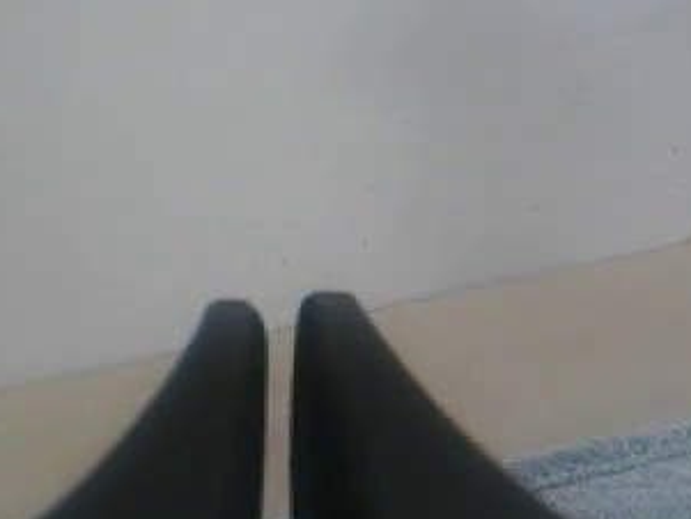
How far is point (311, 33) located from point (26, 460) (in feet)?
0.937

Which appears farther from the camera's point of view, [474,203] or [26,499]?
[474,203]

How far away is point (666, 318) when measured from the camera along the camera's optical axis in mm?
655

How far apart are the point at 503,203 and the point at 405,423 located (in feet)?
2.071

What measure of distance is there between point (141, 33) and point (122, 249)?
133 mm

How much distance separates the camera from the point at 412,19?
0.656m

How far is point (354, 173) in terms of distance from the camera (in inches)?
27.07

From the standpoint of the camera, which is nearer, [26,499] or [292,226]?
[26,499]

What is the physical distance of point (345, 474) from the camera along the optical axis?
83 mm

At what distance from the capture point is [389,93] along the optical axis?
26.43 inches

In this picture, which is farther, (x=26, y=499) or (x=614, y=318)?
(x=614, y=318)

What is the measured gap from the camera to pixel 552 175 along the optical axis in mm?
711

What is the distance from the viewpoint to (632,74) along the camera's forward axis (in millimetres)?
694

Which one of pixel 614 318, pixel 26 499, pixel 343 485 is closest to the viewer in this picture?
pixel 343 485

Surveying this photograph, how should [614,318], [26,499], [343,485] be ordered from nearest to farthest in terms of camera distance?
[343,485] < [26,499] < [614,318]

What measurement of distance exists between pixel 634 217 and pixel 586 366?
0.150m

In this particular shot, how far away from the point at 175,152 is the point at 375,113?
0.400ft

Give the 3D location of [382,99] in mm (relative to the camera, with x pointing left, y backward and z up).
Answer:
(-22, -672, 95)

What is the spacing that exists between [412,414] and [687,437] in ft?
1.586

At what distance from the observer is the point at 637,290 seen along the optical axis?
69.5 centimetres

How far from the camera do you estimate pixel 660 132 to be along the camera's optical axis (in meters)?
0.713

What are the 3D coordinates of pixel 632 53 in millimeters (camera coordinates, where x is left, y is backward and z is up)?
(-174, -689, 125)

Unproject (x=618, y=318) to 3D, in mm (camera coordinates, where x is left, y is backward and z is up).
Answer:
(-155, -665, -32)
